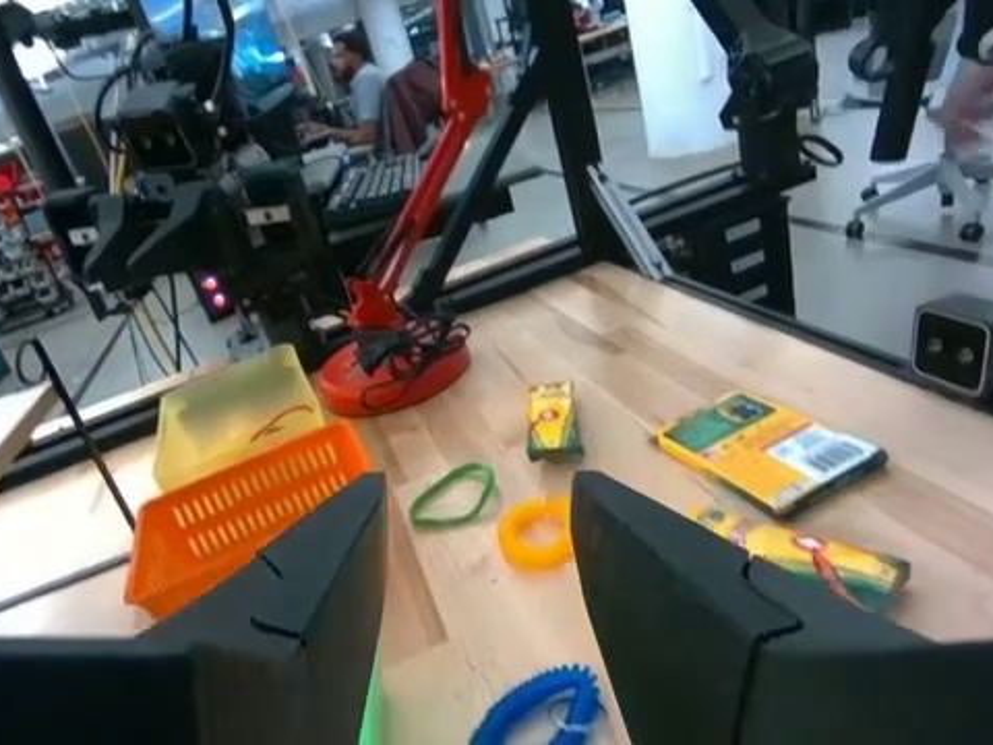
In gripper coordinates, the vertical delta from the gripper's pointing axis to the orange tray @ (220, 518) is 19 cm down.
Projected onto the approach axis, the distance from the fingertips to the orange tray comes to 30 cm.
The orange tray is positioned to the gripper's left.
